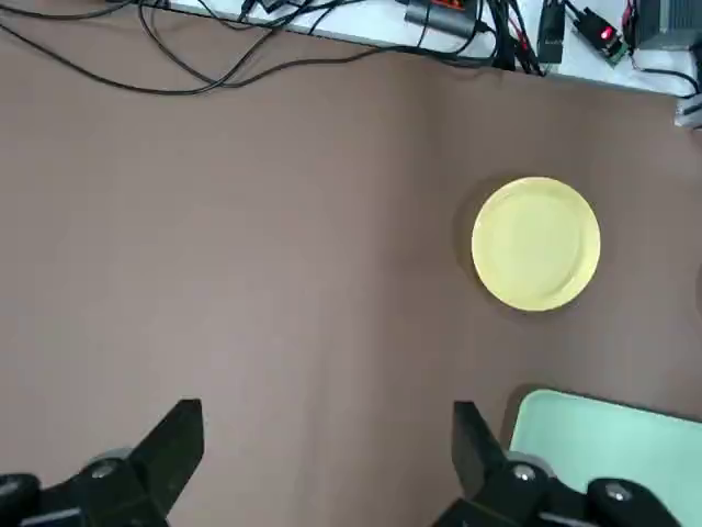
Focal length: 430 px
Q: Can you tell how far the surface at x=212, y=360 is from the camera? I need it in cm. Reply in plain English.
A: The surface at x=212, y=360 is at a depth of 58.8 centimeters.
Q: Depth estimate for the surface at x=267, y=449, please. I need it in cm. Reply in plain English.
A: The z-distance from the camera to the surface at x=267, y=449 is 59.5 centimeters.
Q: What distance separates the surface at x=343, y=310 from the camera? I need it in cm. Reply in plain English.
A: The distance between the lens and the surface at x=343, y=310 is 59.6 centimeters.
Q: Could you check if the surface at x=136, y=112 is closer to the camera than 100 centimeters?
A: Yes.
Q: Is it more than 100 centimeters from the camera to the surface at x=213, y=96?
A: No.
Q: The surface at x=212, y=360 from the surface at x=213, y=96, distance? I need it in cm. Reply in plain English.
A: distance from the surface at x=212, y=360 to the surface at x=213, y=96 is roughly 36.4 centimeters
